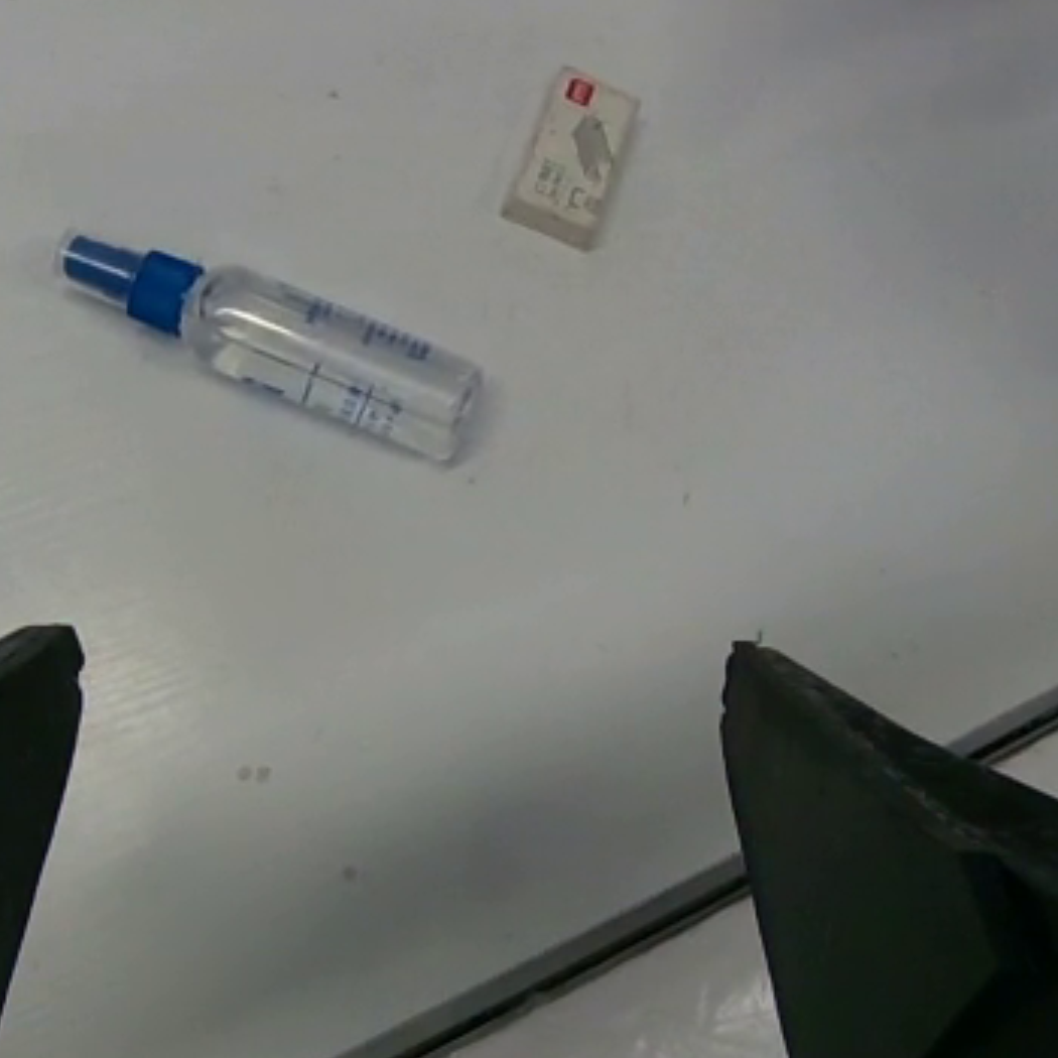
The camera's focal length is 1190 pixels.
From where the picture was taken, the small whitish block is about 15.2in away.
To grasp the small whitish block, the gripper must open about 1.1in.
